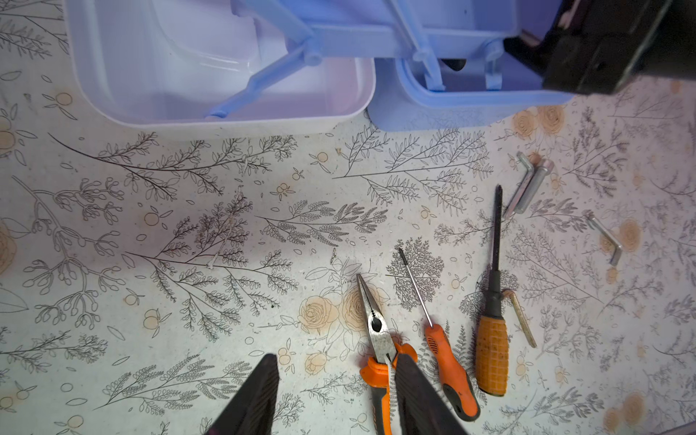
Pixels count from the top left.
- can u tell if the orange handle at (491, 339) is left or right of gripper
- Right.
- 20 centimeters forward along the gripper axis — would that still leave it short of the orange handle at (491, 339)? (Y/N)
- N.
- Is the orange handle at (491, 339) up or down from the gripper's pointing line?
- Down.
